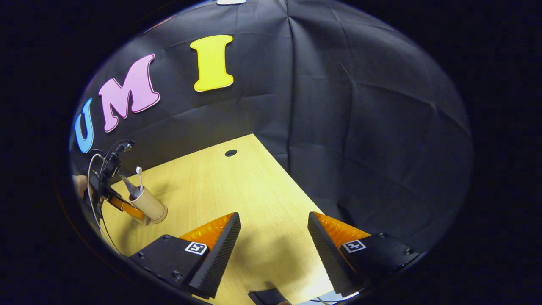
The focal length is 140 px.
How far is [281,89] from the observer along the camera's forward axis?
0.562 meters

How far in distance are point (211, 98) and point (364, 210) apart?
94.8cm

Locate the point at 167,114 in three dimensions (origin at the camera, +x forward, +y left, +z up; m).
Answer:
(0.429, 0.441, 0.201)

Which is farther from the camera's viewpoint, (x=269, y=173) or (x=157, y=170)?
(x=157, y=170)

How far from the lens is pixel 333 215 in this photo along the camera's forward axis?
69.9 cm

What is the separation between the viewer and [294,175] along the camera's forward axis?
2.589ft

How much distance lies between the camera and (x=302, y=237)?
0.663 feet

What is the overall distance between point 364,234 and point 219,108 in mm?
634

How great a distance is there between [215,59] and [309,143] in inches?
23.91

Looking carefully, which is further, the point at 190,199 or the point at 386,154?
the point at 386,154

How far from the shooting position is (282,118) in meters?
0.655

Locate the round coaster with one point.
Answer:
(161, 219)

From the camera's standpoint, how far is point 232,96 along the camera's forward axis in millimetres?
523

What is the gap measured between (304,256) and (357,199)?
1.830ft

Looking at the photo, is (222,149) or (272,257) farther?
(222,149)

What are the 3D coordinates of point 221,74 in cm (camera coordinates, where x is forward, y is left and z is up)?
(43.2, 20.2, 37.7)

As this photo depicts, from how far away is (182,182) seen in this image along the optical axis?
1.304ft

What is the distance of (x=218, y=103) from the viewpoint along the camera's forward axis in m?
0.517
